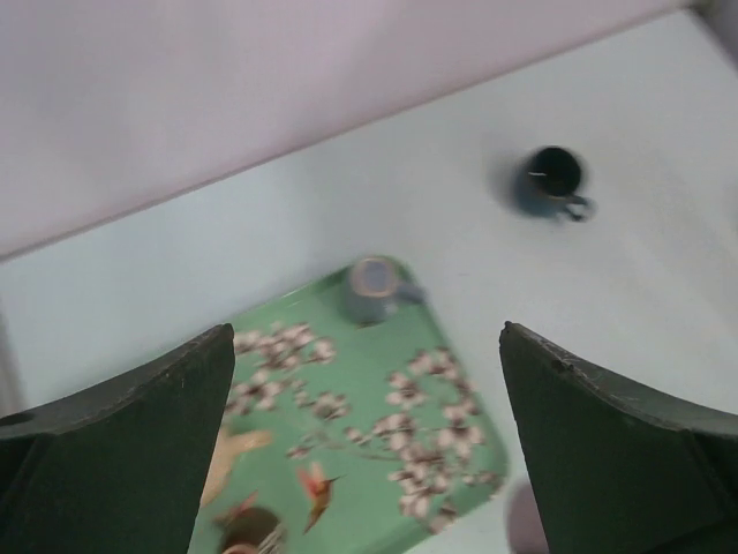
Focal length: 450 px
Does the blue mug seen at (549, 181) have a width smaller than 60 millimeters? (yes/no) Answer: no
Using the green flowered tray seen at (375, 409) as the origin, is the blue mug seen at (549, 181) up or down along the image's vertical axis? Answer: up
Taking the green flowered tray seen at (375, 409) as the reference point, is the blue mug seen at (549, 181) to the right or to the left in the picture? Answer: right
